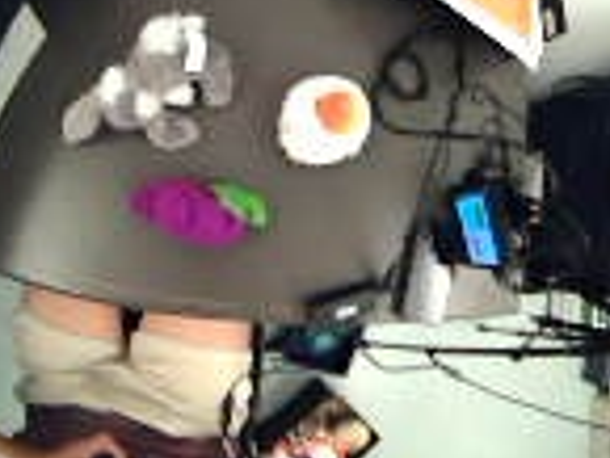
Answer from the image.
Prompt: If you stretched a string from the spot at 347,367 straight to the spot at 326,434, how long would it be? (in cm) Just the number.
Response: 24.2

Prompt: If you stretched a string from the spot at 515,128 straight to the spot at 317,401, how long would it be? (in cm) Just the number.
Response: 102.7

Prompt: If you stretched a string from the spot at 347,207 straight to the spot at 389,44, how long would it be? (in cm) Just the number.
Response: 27.7

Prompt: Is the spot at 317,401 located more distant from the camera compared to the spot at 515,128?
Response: Yes

